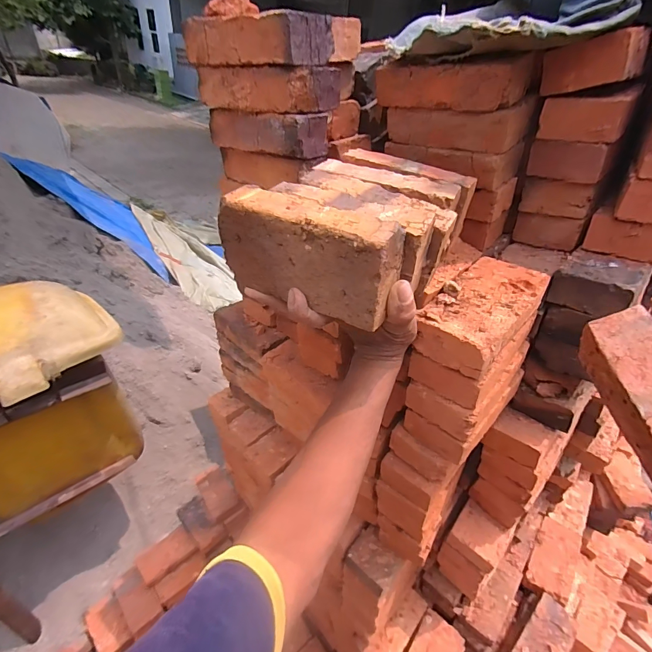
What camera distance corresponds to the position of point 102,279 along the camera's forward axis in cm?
175.1

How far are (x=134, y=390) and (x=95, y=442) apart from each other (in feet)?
1.751

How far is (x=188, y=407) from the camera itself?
1497 mm

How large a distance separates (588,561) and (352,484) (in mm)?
1533

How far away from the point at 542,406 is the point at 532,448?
5.9 cm

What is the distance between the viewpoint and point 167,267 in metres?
2.376

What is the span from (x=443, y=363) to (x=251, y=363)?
0.402 meters

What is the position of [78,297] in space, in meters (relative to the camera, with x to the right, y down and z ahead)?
(-0.535, -0.062, 0.787)

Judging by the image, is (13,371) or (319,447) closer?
(319,447)

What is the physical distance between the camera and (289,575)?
29.1 centimetres

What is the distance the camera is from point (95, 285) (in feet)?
5.320

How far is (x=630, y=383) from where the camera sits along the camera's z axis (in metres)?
0.257

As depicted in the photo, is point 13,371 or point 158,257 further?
point 158,257

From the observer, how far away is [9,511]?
0.768 meters

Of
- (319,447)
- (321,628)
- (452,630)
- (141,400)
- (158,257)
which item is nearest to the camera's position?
(319,447)

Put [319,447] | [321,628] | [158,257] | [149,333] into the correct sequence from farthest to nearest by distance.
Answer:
[158,257], [149,333], [321,628], [319,447]

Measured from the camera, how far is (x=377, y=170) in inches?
15.04

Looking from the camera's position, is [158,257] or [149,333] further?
[158,257]

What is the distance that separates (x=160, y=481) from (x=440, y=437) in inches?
48.17

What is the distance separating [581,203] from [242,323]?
1.740ft

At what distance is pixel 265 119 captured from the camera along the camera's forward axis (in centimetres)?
38.9

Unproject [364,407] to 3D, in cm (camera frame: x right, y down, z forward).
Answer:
(3.7, 7.8, 34.9)

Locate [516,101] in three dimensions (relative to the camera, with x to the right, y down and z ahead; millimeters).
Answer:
(204, -240, 389)
